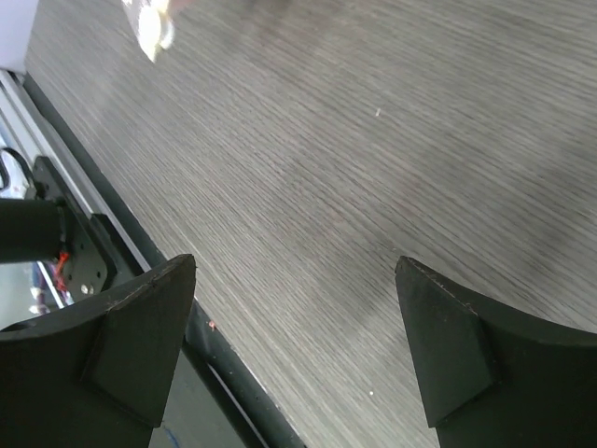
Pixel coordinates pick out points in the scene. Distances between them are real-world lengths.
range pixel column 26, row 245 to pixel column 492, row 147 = 37.7cm
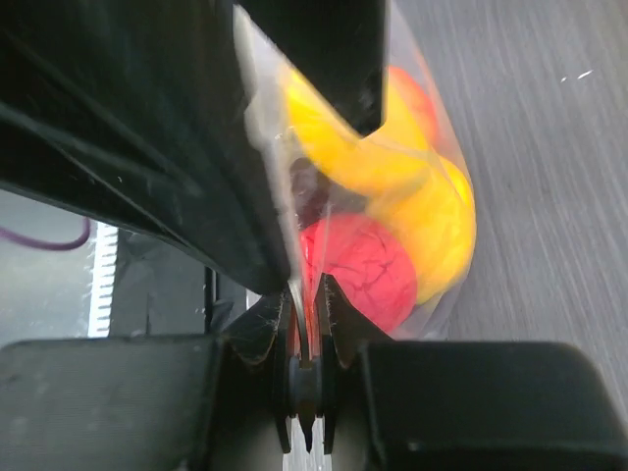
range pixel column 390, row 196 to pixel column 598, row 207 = 22.8cm
